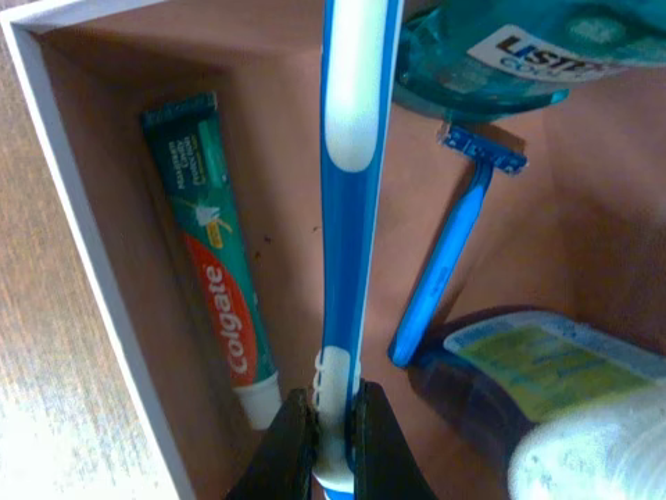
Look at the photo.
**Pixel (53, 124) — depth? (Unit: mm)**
Roughly 104mm.

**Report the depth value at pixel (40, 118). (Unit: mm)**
About 101mm.

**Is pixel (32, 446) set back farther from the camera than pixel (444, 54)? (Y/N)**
Y

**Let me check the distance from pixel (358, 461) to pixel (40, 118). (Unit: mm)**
Around 100mm.

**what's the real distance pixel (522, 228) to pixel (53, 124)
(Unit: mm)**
I'd say 207mm.

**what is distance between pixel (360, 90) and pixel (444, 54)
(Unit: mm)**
The distance is about 98mm.

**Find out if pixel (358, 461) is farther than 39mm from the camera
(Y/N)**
Y

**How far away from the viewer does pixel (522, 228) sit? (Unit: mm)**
Somewhere near 231mm.

